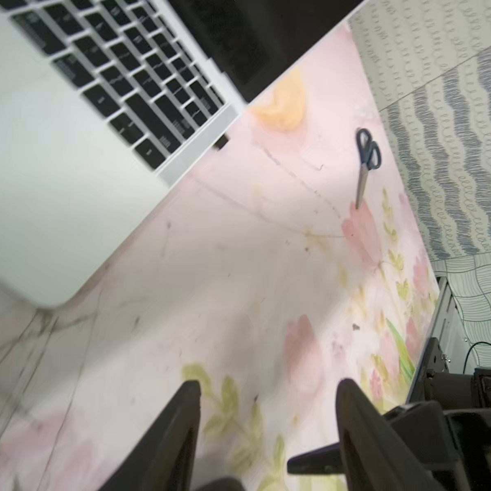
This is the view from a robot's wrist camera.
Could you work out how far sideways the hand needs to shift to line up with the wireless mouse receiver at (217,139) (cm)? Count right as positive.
-4.2
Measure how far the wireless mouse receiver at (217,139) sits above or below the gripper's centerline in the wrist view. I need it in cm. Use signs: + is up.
+5.4
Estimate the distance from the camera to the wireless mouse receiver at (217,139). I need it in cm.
22.8
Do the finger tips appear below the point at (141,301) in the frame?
yes
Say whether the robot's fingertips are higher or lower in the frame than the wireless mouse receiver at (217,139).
lower
